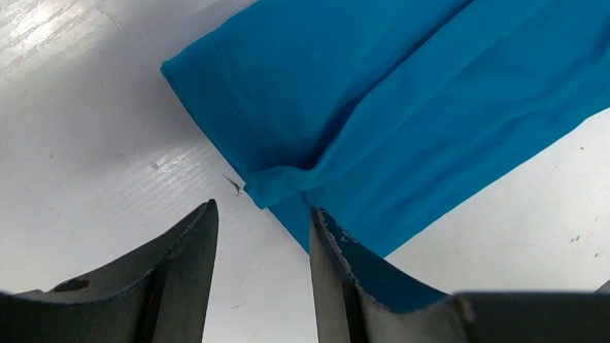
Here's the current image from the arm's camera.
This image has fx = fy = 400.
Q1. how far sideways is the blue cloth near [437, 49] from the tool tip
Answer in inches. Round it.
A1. 3in right.

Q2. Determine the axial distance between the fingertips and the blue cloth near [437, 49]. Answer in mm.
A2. Roughly 83mm ahead of the tips.

